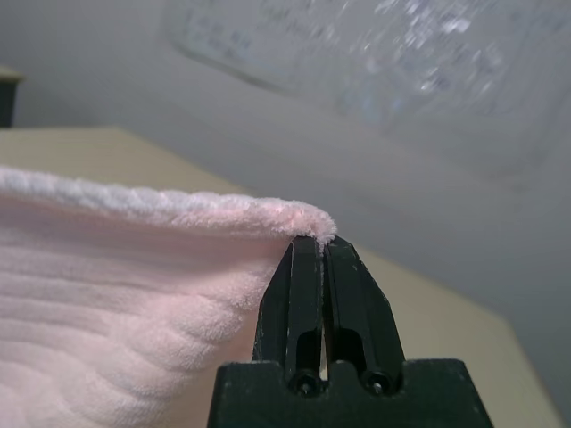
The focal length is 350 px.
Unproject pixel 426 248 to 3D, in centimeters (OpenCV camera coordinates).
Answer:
(53.7, 12.3, 127.1)

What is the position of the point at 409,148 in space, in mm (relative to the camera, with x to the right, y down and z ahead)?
(443, -228, 1195)

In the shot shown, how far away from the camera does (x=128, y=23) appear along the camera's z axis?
1395 millimetres

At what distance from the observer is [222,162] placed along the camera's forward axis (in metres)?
1.430

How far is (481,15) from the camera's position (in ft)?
3.353

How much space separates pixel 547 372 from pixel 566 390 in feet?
0.293

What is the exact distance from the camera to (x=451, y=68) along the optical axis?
1.085 m

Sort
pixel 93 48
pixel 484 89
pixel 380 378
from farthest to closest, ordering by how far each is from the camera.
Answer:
pixel 93 48 > pixel 484 89 > pixel 380 378

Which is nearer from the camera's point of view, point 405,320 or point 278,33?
point 405,320

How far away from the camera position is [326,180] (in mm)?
1315

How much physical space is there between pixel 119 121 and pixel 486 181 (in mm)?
1495

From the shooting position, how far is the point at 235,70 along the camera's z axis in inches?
51.49

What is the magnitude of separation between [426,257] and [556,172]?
0.481 meters

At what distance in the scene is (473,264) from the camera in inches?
48.56

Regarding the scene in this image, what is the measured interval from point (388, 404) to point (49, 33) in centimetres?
199.1

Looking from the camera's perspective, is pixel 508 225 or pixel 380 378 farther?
pixel 508 225

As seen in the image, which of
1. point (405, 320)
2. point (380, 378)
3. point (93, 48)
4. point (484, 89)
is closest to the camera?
point (380, 378)

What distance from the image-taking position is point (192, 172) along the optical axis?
99.5 cm

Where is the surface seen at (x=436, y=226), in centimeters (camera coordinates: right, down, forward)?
(55.8, 4.4, 123.9)

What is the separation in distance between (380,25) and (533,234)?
2.803 ft

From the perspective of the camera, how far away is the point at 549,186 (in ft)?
3.591

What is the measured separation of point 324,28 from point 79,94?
114.4 centimetres

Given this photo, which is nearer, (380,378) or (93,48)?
(380,378)
